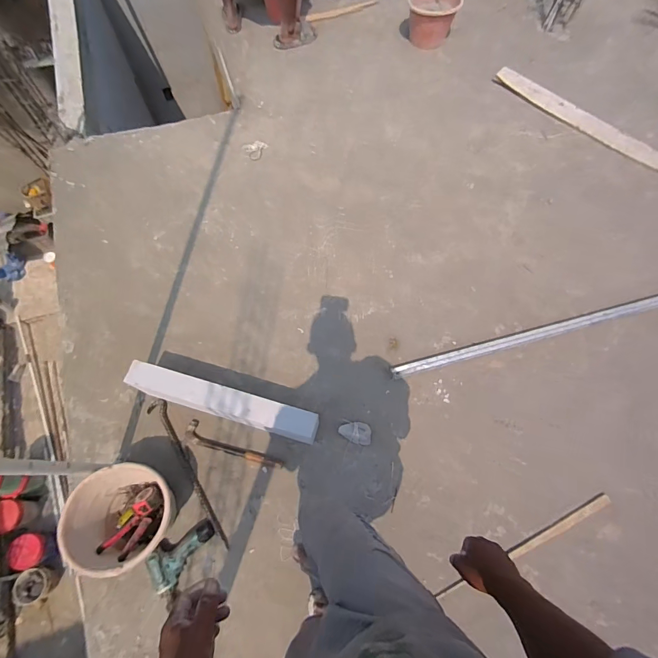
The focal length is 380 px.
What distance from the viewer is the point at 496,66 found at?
2134mm

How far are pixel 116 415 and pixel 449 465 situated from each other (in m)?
1.175

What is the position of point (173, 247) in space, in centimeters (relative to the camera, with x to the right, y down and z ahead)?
(-65.7, -34.4, 159.1)

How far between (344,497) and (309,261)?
0.913 m

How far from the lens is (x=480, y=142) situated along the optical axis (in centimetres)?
189.4

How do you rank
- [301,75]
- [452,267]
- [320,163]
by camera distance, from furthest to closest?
[301,75]
[320,163]
[452,267]

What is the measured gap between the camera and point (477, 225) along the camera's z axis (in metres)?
1.634

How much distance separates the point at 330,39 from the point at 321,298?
1688 millimetres

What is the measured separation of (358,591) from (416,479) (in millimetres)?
743

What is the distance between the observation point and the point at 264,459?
4.159 ft

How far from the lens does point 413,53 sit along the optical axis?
7.055 ft

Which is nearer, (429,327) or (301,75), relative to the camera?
(429,327)

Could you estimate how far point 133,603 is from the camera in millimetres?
1139

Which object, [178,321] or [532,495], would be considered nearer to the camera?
[532,495]

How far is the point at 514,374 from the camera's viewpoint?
1.416 metres

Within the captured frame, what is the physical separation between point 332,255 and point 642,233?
1.451 metres

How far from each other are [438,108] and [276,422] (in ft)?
5.948

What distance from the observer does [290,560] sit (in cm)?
116.8

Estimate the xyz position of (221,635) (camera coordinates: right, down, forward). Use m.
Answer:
(-0.310, 0.880, 1.084)

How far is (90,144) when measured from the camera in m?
1.823

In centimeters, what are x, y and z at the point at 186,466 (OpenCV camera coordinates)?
(-47.3, 45.9, 125.7)

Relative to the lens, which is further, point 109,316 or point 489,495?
point 109,316

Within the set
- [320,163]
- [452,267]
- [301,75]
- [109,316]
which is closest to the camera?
[109,316]
